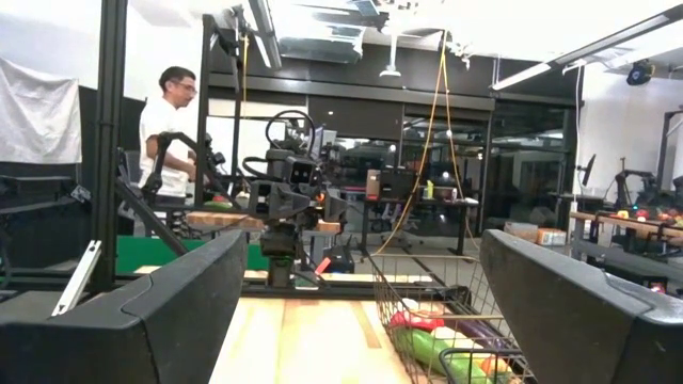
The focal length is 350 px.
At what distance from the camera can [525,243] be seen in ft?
0.316

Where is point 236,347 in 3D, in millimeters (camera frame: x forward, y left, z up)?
(533, 158, -243)

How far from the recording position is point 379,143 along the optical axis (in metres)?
4.548

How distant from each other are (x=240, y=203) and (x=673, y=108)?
18.203 ft

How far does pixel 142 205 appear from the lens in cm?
70.3

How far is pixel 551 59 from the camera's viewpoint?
355.4cm

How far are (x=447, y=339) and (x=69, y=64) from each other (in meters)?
4.242

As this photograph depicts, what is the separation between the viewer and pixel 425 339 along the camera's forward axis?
51.0 cm

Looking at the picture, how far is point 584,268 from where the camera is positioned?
0.081 metres

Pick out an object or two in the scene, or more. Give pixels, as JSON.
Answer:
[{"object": "person", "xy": [171, 118]}]

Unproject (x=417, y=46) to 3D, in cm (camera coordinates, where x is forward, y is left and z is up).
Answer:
(448.4, -102.1, 184.6)

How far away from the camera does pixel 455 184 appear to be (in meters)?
4.647

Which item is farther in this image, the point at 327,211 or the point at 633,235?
the point at 633,235

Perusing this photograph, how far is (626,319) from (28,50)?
451.7 cm

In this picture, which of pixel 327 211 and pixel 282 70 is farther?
pixel 282 70

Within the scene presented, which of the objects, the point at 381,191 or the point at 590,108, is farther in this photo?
the point at 590,108

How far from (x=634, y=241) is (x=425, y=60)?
9.950 ft

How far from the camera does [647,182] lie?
3416 millimetres
